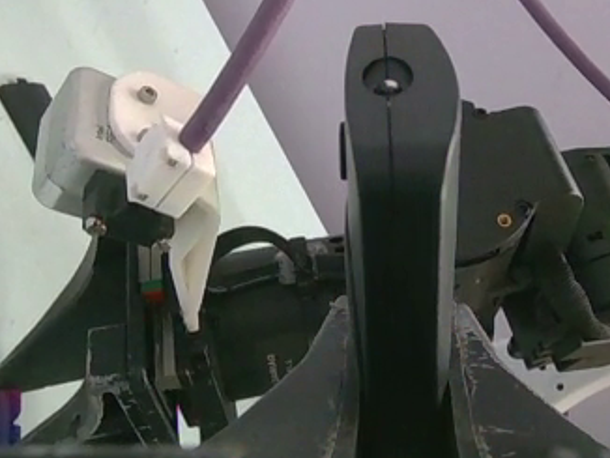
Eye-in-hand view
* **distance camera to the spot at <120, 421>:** 10.1 in.
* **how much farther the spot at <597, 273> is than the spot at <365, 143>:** 7.6 in.
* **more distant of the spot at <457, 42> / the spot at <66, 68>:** The spot at <457, 42>.
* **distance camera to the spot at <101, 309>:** 12.1 in.
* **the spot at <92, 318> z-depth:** 12.3 in.
